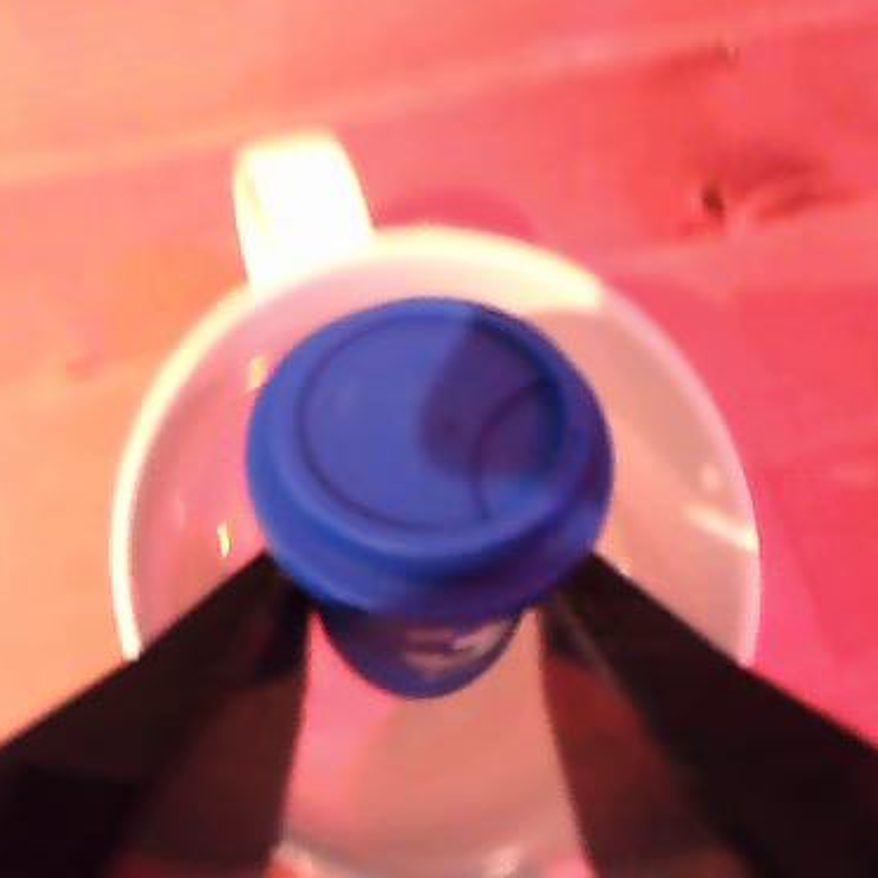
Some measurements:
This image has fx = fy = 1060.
### From the camera, how far is the blue capsule in millimetres? Digits only.
96

### How wide must the gripper open to fit around the blue capsule in millimetres? Digits only.
33

